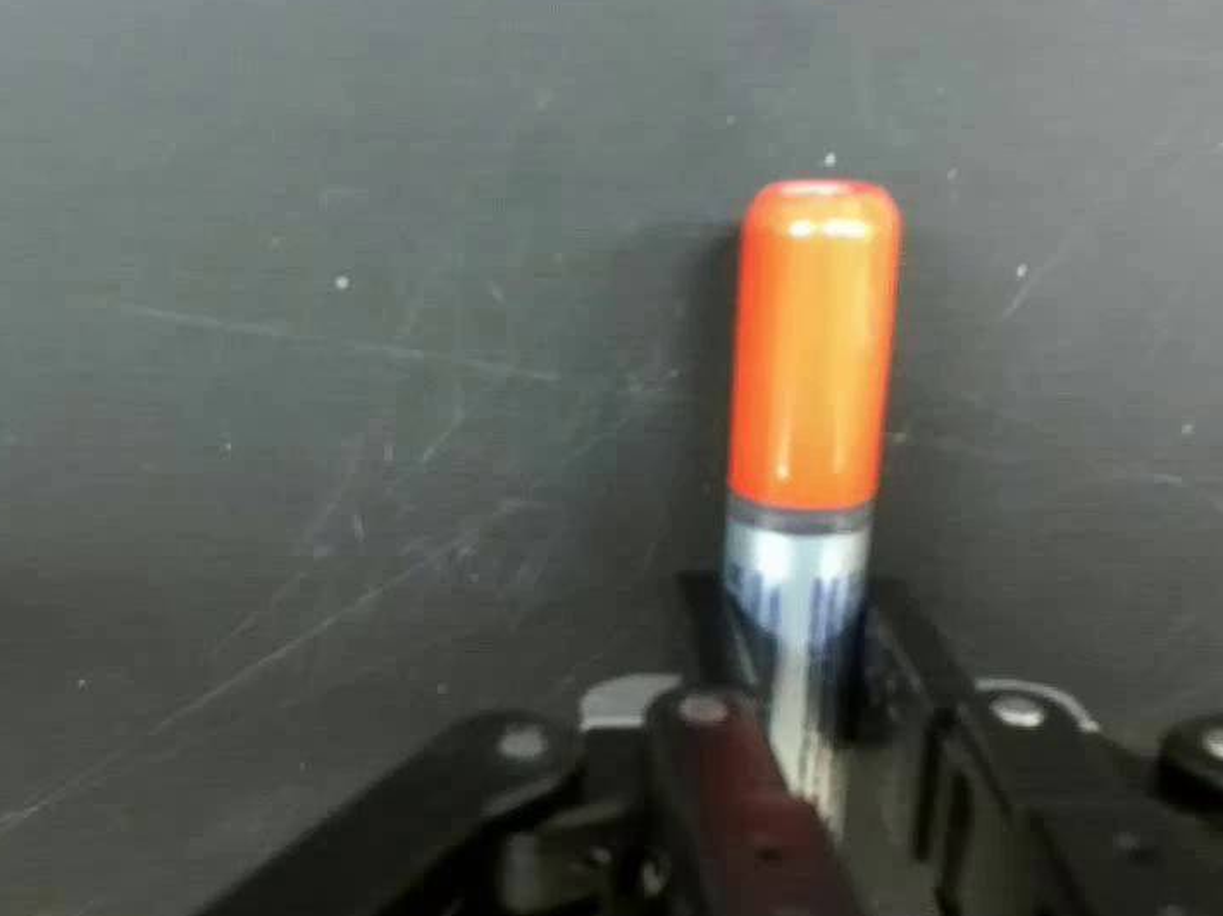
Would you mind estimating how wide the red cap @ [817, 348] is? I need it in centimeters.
1.8 centimeters

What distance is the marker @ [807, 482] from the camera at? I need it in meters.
0.151 meters

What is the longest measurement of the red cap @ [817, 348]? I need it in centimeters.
3.8 centimeters

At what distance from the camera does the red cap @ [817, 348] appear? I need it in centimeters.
14.6 centimeters

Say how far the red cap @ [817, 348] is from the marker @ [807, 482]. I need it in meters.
0.016 meters

